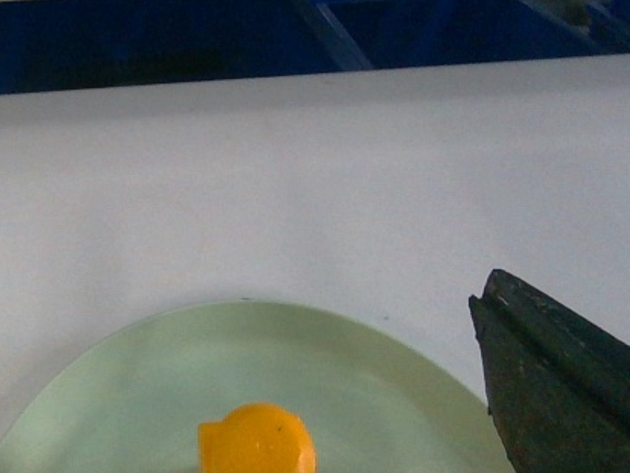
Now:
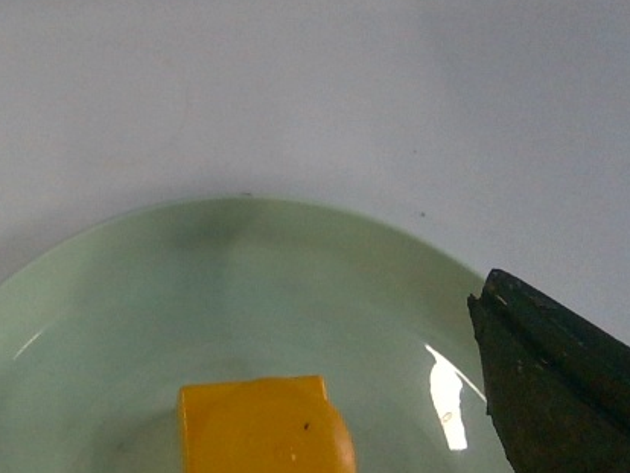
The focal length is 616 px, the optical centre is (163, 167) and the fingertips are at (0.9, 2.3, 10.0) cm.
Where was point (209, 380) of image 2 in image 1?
[216, 420]
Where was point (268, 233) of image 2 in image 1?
[265, 330]
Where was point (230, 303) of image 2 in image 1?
[237, 385]
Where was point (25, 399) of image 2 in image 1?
[81, 460]
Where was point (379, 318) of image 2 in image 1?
[358, 398]
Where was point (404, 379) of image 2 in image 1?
[382, 447]
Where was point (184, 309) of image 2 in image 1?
[202, 391]
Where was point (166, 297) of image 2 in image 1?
[188, 382]
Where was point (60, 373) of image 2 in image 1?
[107, 441]
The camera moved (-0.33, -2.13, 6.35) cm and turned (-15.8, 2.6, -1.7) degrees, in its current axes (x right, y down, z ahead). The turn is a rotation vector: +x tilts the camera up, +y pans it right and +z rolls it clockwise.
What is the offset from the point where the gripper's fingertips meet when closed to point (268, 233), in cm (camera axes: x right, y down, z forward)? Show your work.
In image 1: (265, 330)
Lens distortion: small
Without the rotation = (265, 330) rotated by (15.8, -2.6, 1.7) degrees = (231, 158)
Shift in y = 158 - 233 = -75 px
Pixels from centre = 158 - 167 = -9 px
Depth = (focal length * move down - pixels from centre * move ahead) / shift = (616 * (-2.13) - (-9) * 6.35) / (-75) = (-1312.08 - (-57.15)) / (-75) = -1254.93 / (-75) = 16.7 cm
Right of the camera = (x - centre x) * depth / focal length = (268 - 163) * 16.7 / 616 = 2.8 cm
Down from the camera = (y - centre y) * depth / focal length = (233 - 167) * 16.7 / 616 = 1.8 cm
From the fingertips = (right, down, depth) - fingertips = (2.8, 1.8, 16.7) - (0.9, 2.3, 10.0) = (1.9, -0.5, 6.7) cm
Between the fingers? no
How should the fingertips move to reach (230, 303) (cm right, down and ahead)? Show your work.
In image 1: (237, 385)
Lens distortion: small
Without the rotation = (237, 385) rotated by (15.8, -2.6, 1.7) degrees = (202, 208)
Shift in y = 208 - 303 = -95 px
Pixels from centre = 208 - 167 = 41 px
Depth = (focal length * move down - pixels from centre * move ahead) / shift = (616 * (-2.13) - 41 * 6.35) / (-95) = (-1312.08 - 260.35) / (-95) = -1572.43 / (-95) = 16.6 cm
Right of the camera = (x - centre x) * depth / focal length = (230 - 163) * 16.6 / 616 = 1.8 cm
Down from the camera = (y - centre y) * depth / focal length = (303 - 167) * 16.6 / 616 = 3.7 cm
From the fingertips = (right, down, depth) - fingertips = (1.8, 3.7, 16.6) - (0.9, 2.3, 10.0) = (0.9, 1.4, 6.6) cm
Between the fingers? no
